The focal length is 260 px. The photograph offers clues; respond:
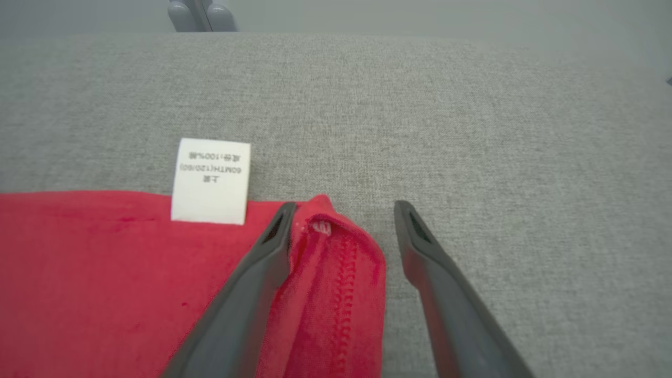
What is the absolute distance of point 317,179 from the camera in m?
0.122

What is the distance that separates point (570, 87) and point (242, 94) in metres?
0.219

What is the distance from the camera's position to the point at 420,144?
13.7cm

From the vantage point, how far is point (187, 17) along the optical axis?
0.437m

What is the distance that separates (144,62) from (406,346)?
0.211m

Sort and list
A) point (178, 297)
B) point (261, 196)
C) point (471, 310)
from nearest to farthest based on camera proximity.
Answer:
point (471, 310) → point (178, 297) → point (261, 196)

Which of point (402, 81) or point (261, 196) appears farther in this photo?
point (402, 81)

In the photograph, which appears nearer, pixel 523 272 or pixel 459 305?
pixel 459 305

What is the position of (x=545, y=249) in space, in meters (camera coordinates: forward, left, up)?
(0.113, -0.093, -0.027)

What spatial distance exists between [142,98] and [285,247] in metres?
0.128

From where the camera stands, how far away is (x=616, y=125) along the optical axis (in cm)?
15.8

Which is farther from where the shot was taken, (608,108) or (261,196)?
(608,108)

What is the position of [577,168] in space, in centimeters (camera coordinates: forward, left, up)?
(13.7, -13.1, 1.1)

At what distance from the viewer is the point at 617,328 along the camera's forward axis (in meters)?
0.099

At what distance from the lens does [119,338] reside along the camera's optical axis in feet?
0.264

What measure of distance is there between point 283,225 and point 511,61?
0.204 metres

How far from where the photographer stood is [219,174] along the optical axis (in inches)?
3.99

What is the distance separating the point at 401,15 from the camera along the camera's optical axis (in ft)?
1.400

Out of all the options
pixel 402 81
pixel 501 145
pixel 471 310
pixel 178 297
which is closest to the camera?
pixel 471 310

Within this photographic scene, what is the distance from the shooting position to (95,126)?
0.424 ft

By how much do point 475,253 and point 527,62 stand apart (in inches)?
6.49

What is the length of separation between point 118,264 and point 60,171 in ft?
0.213

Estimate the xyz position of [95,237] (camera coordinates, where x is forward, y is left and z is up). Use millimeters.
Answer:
(94, 91, -18)
